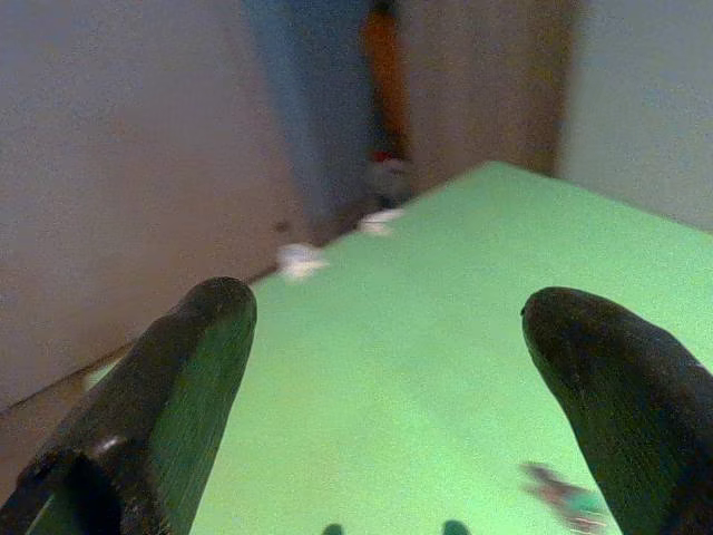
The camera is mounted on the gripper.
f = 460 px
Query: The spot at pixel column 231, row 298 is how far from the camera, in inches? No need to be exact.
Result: 4 in
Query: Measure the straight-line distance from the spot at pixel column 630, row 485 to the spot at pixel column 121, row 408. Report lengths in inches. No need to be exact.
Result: 3 in
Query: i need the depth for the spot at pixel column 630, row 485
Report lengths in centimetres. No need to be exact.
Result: 7 cm
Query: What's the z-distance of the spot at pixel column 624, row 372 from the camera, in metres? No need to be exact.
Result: 0.07 m
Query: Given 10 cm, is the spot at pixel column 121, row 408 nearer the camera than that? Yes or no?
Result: yes
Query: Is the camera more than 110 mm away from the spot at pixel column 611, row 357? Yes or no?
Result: no
